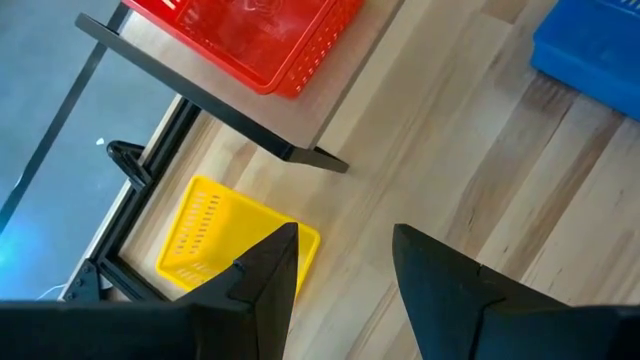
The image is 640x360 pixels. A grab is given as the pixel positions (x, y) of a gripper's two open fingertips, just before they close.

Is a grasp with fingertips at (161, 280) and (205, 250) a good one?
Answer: Yes

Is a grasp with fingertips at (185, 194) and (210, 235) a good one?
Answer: Yes

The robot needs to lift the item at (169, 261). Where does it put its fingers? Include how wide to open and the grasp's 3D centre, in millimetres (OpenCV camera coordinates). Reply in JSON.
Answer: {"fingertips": [[174, 211], [212, 242]], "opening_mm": 63, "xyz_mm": [-151, 51, 378]}

